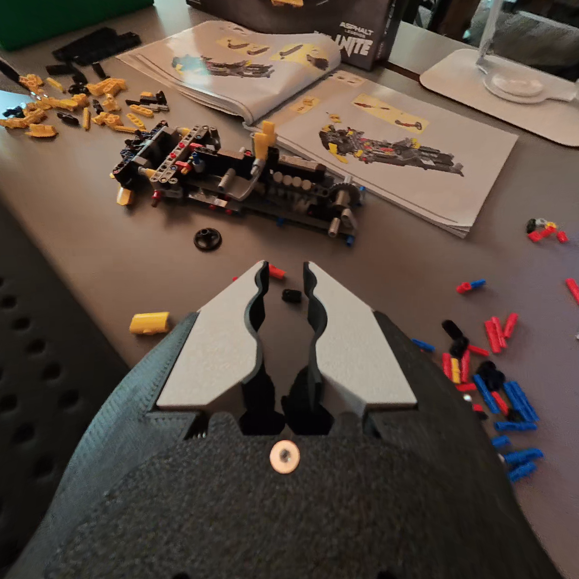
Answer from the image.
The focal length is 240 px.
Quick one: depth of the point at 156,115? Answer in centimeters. That's 29.7 centimeters.
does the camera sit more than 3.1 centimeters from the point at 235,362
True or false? true
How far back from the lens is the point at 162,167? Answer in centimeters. The camera is 21.8 centimeters from the point at 162,167.
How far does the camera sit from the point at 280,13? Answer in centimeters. Around 37.3 centimeters.
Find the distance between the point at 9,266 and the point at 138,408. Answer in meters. Roughly 0.203 meters in a straight line.
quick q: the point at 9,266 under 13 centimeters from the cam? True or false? false
